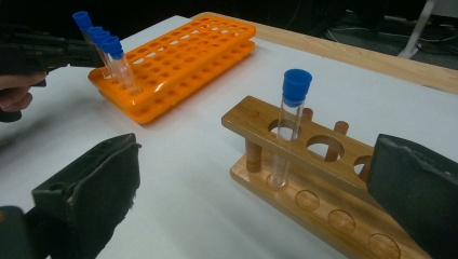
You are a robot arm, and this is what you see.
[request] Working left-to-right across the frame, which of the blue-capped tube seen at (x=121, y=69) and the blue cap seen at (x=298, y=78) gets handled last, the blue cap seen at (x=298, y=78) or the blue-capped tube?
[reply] the blue cap
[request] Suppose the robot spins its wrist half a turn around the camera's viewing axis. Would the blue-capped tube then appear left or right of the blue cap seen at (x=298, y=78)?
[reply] right
